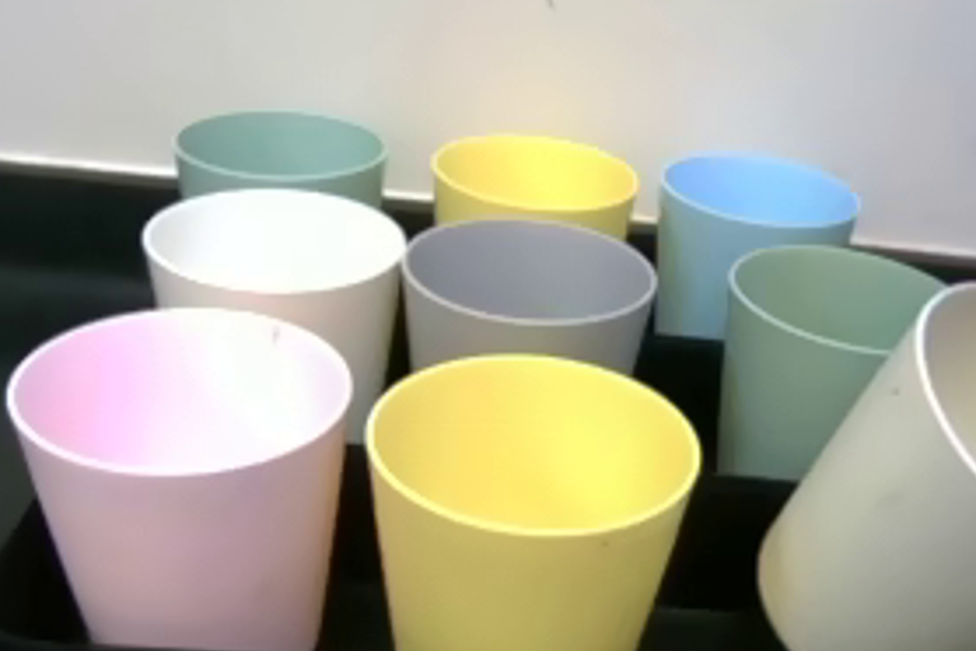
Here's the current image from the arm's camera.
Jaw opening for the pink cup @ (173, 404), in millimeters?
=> Roughly 64mm.
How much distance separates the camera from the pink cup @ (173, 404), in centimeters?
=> Roughly 28.3cm.
